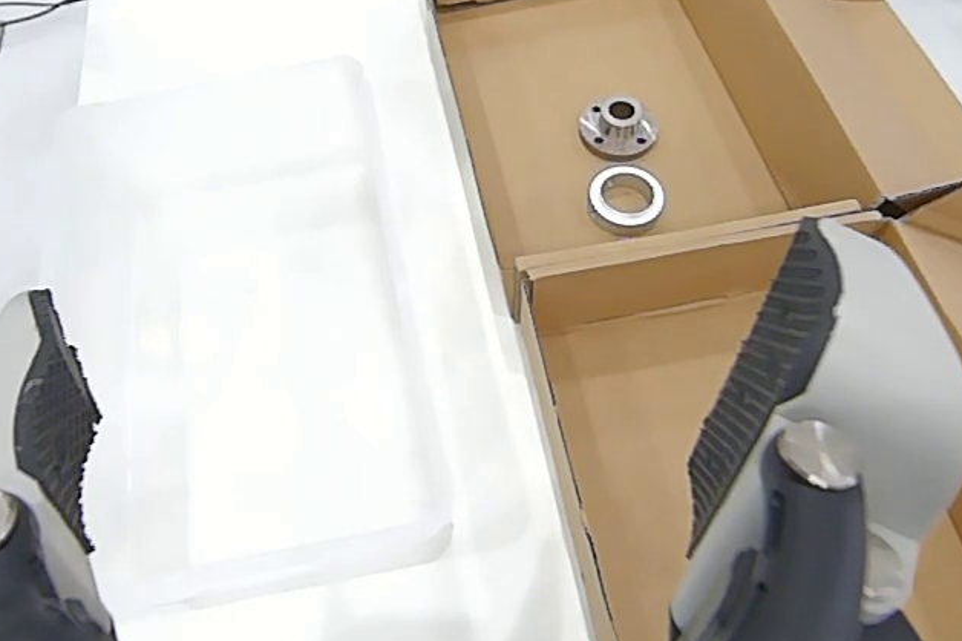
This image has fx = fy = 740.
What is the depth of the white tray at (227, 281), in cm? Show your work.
Real size ≈ 33.1 cm
Opposite edges: (185, 89), (285, 588)
Size in the image = √((285 − 185)² + (588 − 89)²) = 509 px
Depth = focal length × real size / size in the image = 740 × 33.1 / 509 = 48.1 cm
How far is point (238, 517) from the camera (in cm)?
41.9
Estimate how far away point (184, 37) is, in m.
0.63
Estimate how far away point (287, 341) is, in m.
0.47
